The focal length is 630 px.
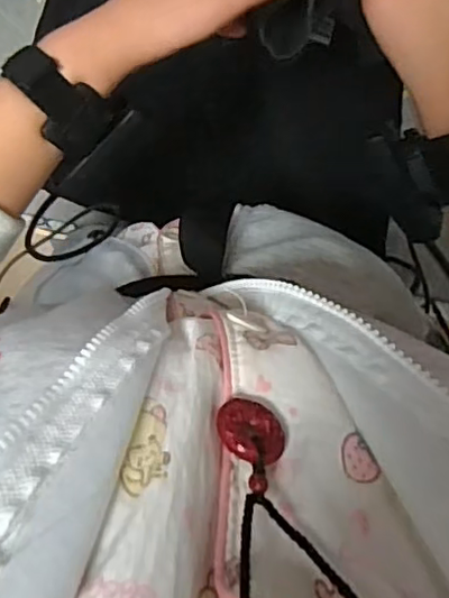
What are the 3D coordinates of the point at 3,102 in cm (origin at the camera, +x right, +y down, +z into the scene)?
(-10.9, -9.7, 29.3)

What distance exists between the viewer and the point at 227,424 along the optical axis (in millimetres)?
212

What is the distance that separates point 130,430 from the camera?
20.3 cm

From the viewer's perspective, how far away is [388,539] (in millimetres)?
202

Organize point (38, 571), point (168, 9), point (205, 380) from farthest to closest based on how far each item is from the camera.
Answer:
point (168, 9) > point (205, 380) > point (38, 571)

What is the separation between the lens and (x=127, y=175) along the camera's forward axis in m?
0.784

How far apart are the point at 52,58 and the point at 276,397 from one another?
18.7 cm

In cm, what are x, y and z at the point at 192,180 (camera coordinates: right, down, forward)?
(-4.0, -15.0, 79.0)

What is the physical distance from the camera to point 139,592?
0.167 meters

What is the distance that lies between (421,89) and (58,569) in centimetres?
27.8

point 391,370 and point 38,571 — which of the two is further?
point 391,370

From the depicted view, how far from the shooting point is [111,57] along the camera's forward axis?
301mm

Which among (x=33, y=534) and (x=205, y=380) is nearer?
(x=33, y=534)

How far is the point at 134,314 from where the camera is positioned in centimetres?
24.9

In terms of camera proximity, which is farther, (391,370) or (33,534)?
(391,370)

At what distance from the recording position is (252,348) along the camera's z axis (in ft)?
0.781

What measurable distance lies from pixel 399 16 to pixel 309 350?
190mm

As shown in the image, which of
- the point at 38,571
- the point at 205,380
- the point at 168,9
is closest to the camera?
the point at 38,571

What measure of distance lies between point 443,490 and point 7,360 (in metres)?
0.133

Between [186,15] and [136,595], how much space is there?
0.249 meters

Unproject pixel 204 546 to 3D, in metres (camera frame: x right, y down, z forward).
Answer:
(-0.008, 0.061, 0.191)

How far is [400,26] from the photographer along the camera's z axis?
323 millimetres

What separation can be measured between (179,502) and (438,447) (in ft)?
0.246
